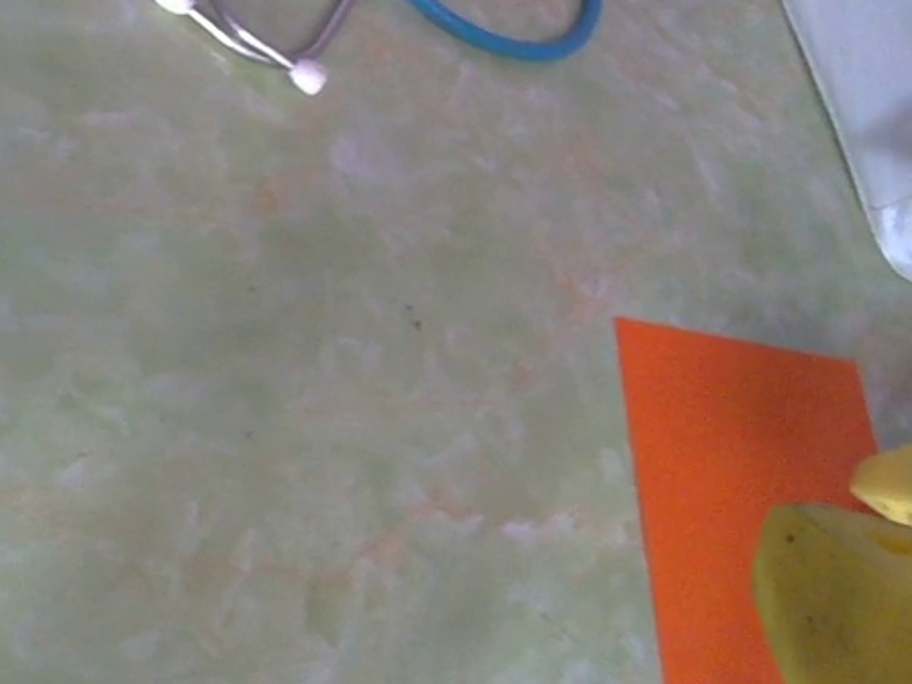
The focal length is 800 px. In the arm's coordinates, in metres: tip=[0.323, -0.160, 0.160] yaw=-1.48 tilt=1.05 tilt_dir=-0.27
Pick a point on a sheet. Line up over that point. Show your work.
Sheet: at (743, 509)
Going straight down, the gripper lands at: (62, 552)
Error right in the picture ≈ 0.294 m
Error up in the picture ≈ 0.032 m
Picture right, in the arm's axes = (cos(yaw), sin(yaw)) = (cos(-1.48), sin(-1.48)) = (0.091, -0.996)
Picture up, in the arm's axes = (-sin(yaw), cos(yaw)) = (0.996, 0.091)
Move = error right × picture right + error up × picture up = 0.294 × (0.091, -0.996) + 0.032 × (0.996, 0.091) = (0.059, -0.290) m
Goal = tip + move = (0.323, -0.160) + (0.059, -0.290) = (0.382, -0.450) m
Distance to move = √(0.059² + (-0.290)²) = 0.296 m
Lined up before the move (within 0.02 m)? 0.296 ≥ 0.02, so no
